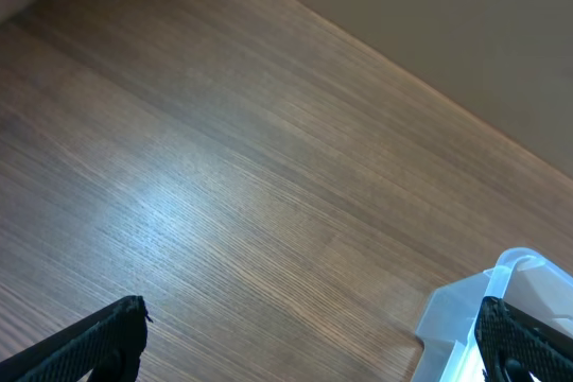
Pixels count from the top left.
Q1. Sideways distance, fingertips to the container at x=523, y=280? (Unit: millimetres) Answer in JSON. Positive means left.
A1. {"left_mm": -189}

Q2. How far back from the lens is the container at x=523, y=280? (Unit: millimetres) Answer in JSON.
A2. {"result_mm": 308}

